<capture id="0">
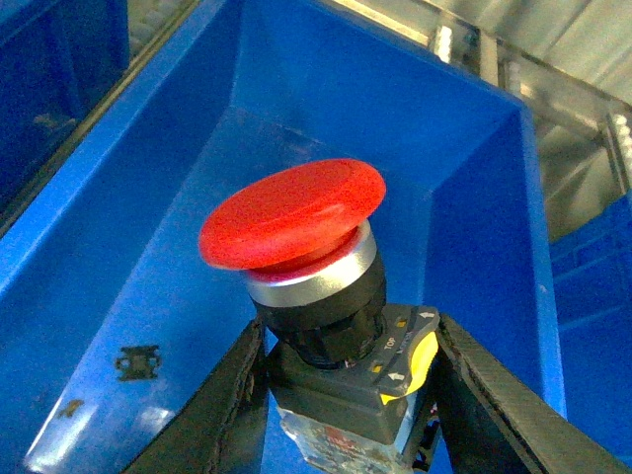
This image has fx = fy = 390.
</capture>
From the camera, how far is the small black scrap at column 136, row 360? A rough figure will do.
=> approximately 338 mm
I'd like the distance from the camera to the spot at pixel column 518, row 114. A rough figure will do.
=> approximately 457 mm
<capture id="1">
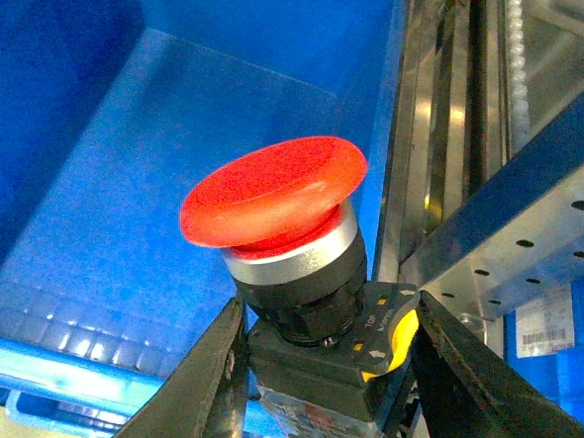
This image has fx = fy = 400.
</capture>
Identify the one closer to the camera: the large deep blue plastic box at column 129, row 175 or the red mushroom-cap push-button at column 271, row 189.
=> the red mushroom-cap push-button
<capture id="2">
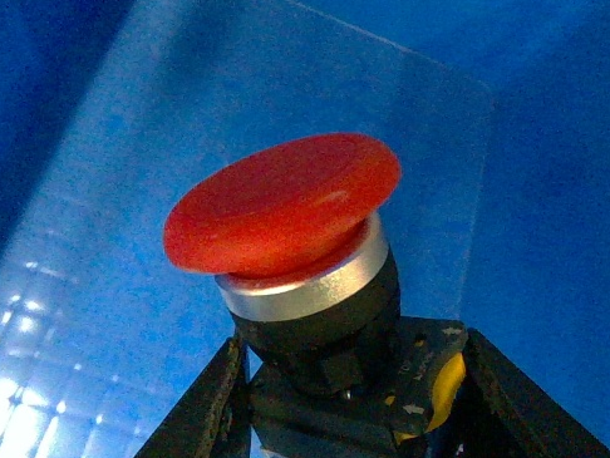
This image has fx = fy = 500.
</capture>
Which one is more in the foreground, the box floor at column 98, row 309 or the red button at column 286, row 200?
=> the red button
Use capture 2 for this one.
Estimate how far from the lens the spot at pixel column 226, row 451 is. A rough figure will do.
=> approximately 73 mm
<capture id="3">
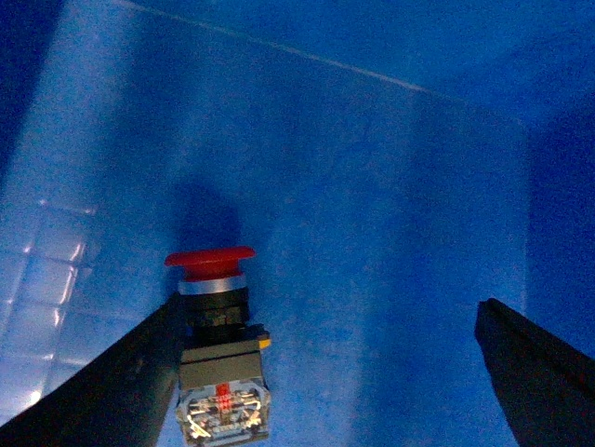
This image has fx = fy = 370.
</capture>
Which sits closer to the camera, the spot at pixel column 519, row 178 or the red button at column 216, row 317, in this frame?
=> the red button at column 216, row 317
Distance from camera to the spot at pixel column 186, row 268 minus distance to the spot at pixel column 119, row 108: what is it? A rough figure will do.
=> approximately -28 mm
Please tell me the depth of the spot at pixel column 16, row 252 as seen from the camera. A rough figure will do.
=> approximately 165 mm
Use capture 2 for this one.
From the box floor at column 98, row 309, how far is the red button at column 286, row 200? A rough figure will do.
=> approximately 217 mm
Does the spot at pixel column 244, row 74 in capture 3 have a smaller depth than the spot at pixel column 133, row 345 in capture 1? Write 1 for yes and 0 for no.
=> 1
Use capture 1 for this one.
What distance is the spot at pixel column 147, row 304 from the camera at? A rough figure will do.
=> approximately 375 mm
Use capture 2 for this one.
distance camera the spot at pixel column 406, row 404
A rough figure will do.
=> approximately 74 mm
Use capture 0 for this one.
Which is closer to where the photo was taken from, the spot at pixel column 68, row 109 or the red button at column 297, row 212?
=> the red button at column 297, row 212
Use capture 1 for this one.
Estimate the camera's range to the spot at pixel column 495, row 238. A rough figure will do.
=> approximately 280 mm
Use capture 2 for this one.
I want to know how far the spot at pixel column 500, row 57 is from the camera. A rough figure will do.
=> approximately 338 mm
